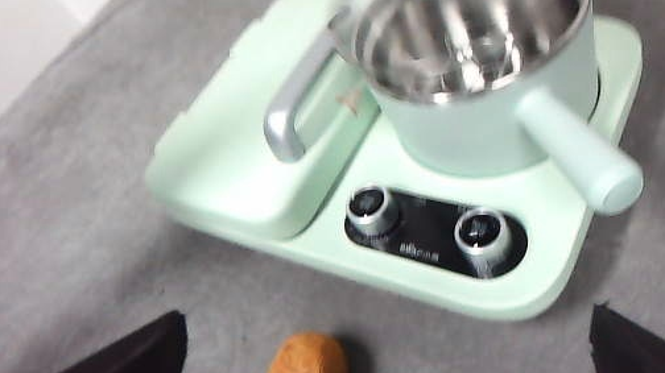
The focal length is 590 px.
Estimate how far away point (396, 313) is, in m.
0.434
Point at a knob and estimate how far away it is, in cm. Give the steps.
Location: (372, 207)
Edges: (354, 192), (391, 228)
Apparent size = √((391 - 354)² + (228 - 192)²) = 52 px
Real size ≈ 3.7 cm
Depth = focal length · real size / apparent size = 590 · 3.7 / 52 = 42.0 cm
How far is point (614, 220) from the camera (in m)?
0.415
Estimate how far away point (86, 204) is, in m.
0.643
